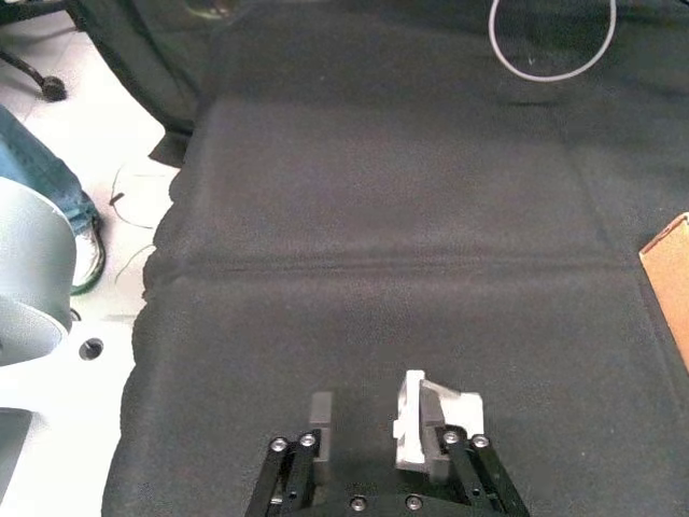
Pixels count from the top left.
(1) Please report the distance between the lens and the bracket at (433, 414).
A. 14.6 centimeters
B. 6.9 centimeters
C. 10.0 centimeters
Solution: A
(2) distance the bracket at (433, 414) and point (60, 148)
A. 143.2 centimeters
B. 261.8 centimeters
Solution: A
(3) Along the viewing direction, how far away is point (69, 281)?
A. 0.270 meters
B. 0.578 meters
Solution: A
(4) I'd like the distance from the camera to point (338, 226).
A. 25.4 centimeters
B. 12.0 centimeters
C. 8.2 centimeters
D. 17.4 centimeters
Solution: A
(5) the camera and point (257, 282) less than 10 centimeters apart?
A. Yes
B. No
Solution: B
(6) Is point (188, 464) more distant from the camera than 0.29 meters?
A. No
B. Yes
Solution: A
